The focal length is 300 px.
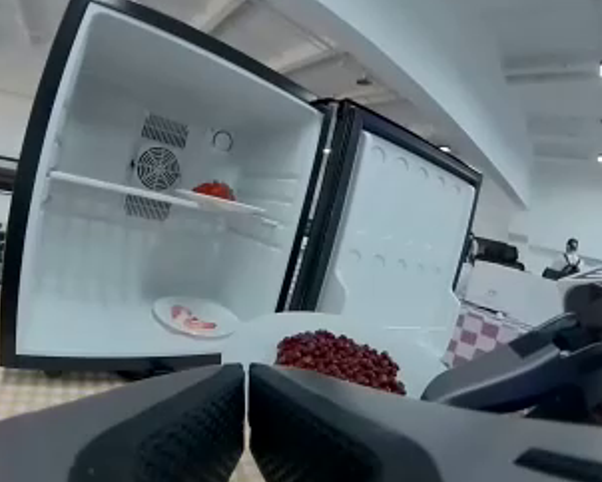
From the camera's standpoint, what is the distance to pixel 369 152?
1.584ft

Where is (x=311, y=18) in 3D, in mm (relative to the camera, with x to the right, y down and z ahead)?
(107, -1247, 1462)

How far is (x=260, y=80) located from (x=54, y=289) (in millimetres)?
472

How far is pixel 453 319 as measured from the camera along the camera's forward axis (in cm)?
62.7

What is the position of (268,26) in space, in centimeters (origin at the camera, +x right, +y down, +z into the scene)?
(-32.3, -268.9, 324.1)

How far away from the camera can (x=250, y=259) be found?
0.560 meters

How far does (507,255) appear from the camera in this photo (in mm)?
2989

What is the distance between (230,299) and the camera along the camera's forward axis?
0.589 metres

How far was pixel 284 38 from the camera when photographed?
11.358 ft

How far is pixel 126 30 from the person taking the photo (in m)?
0.262

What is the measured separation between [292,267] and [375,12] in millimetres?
1952

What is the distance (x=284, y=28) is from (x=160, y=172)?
12.241ft

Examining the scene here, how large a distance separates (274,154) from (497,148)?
4008 millimetres

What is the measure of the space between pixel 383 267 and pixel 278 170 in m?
0.260

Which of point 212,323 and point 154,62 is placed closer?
point 154,62

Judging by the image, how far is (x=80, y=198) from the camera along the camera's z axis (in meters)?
0.423

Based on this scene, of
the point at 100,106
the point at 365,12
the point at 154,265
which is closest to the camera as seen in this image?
the point at 100,106

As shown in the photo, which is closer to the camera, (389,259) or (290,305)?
(290,305)

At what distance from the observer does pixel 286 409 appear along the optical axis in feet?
0.301

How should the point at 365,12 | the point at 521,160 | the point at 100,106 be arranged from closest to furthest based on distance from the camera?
the point at 100,106
the point at 365,12
the point at 521,160

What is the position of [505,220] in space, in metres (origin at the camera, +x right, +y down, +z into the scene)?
(3.898, -0.333, 5.391)

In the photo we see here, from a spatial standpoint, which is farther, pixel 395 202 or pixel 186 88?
pixel 395 202

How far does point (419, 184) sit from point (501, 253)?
308.6cm
